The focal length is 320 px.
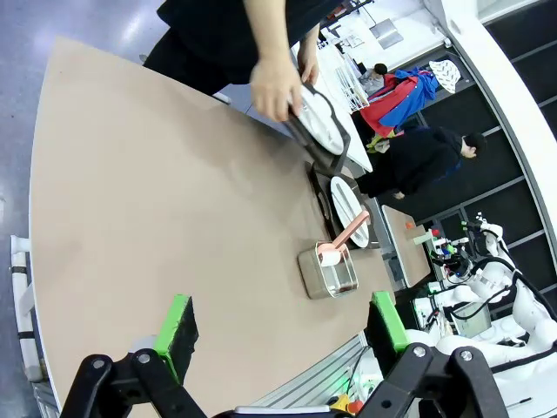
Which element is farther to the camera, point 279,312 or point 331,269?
point 331,269

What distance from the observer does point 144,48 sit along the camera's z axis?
1.870m

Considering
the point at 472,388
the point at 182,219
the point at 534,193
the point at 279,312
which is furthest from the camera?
the point at 534,193

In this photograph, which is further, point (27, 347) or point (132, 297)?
point (27, 347)

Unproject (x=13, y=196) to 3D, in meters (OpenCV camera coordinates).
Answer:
(-1.032, -0.070, 0.925)

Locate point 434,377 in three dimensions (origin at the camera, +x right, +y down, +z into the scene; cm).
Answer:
(5.3, 5.5, 8.7)

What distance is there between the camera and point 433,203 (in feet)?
14.567

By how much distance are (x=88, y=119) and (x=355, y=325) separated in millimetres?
761

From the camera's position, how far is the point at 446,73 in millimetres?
2059

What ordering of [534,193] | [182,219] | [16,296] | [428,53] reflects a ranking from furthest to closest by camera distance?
[428,53] > [534,193] > [16,296] > [182,219]

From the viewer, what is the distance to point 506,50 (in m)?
3.362

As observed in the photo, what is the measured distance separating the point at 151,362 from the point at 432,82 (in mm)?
2509

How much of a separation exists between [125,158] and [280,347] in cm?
40.0

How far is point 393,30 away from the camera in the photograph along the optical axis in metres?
4.041

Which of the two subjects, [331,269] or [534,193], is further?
[534,193]

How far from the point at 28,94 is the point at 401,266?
236.2 centimetres

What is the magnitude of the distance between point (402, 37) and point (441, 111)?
4.157ft

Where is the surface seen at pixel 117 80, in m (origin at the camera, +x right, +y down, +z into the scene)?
(-0.263, -0.220, 0.444)

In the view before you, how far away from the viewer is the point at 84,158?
1.161 ft

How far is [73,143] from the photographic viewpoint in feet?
1.135

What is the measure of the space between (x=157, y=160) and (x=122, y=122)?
0.274ft

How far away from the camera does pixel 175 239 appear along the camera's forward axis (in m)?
0.436

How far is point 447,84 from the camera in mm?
2066
